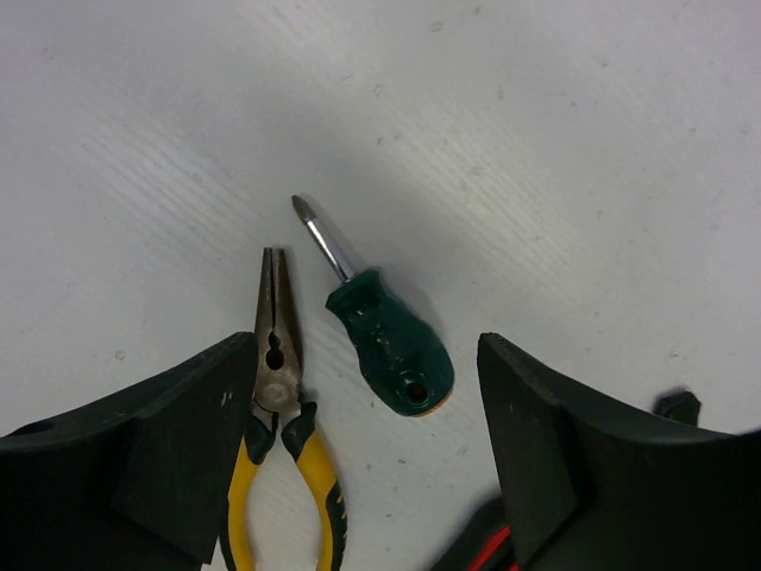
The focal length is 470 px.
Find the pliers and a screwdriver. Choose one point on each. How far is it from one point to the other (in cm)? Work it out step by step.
Pliers: at (278, 339), depth ~ 18.8 cm
Screwdriver: at (406, 365), depth ~ 17.4 cm
Offset in the image plane ~ 5.2 cm
Depth offset = 18.8 - 17.4 = 1.4 cm
Distance = sqrt(offset in the image plane**2 + depth offset**2) = sqrt(5.2**2 + 1.4**2) = 5.4 cm
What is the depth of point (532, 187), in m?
0.19
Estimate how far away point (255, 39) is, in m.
0.17
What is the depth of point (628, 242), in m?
0.19
